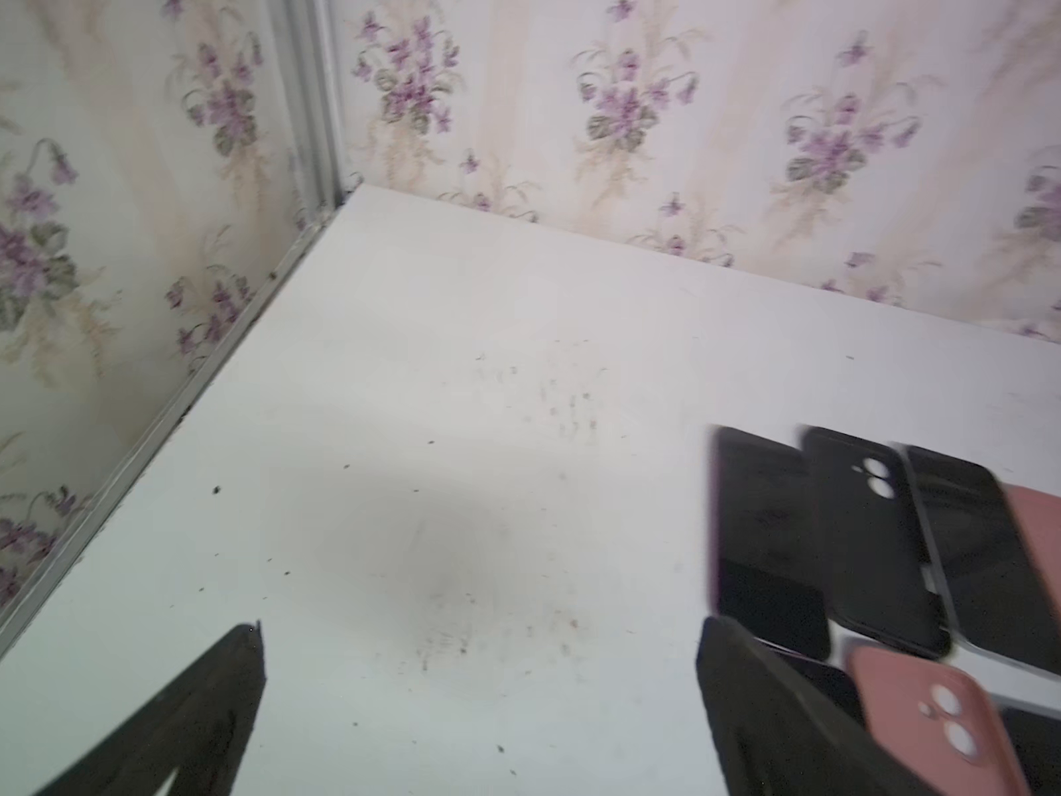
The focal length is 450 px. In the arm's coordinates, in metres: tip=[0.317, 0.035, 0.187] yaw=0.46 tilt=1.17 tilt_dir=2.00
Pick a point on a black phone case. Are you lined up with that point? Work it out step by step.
Black phone case: pixel (880, 601)
Where the gripper would land if lowered straight down: (455, 740)
Offset right in the image ≈ 0.273 m
Offset up in the image ≈ 0.068 m
Image right, in the arm's axes = (cos(yaw), sin(yaw)) = (cos(0.46), sin(0.46)) = (0.896, 0.444)
Image up, in the arm's axes = (-sin(yaw), cos(yaw)) = (-0.444, 0.896)
Move = offset right · image right + offset up · image up = 0.273 · (0.896, 0.444) + 0.068 · (-0.444, 0.896) = (0.214, 0.182) m
Goal = tip + move = (0.317, 0.035) + (0.214, 0.182) = (0.531, 0.217) m
Distance to move = √(0.214² + 0.182²) = 0.281 m
Lined up (within 0.02 m)? 0.281 ≥ 0.02, so no
